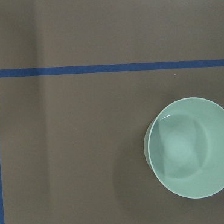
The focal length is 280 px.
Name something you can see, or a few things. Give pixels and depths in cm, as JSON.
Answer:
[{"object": "bowl", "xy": [193, 147], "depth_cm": 38.8}]

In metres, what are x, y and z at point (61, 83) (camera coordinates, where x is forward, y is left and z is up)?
(0.353, 0.064, 0.036)

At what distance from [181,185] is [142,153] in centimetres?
6.5

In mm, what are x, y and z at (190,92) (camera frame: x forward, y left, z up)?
(396, -106, 27)

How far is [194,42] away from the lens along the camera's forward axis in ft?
1.322

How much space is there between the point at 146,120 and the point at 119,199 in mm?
108

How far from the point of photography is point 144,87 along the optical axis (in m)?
0.380

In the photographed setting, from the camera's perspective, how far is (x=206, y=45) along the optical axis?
40.7cm

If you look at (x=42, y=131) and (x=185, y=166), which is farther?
(x=185, y=166)

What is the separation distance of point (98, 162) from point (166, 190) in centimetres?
9.9

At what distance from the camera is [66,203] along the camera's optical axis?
1.124ft

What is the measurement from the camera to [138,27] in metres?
0.384

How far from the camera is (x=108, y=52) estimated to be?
1.219ft

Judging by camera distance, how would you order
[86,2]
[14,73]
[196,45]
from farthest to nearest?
[196,45], [86,2], [14,73]

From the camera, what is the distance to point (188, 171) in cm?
38.4

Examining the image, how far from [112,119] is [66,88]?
2.80 inches

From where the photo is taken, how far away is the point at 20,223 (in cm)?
32.7

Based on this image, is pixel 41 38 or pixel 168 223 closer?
pixel 41 38
